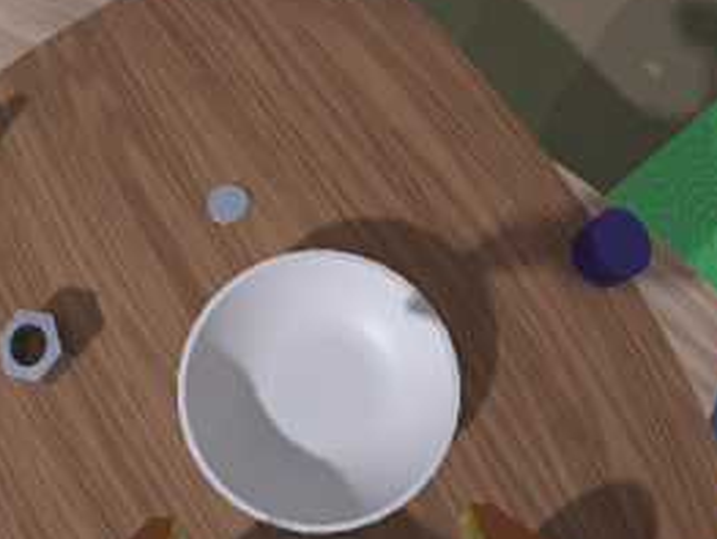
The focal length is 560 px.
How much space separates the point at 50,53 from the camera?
28.6 centimetres

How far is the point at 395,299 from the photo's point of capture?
9.36 inches

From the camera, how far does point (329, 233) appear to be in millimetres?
266

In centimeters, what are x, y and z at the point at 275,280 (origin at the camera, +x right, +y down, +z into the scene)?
(-3.6, 0.5, 23.6)

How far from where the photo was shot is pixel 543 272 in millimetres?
271

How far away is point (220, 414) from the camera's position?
0.226 metres

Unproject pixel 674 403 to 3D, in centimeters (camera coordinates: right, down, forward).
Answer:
(17.1, 6.4, 26.0)

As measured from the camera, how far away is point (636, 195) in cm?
115.6

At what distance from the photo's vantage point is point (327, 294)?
245 mm

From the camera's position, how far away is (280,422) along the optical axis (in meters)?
0.236
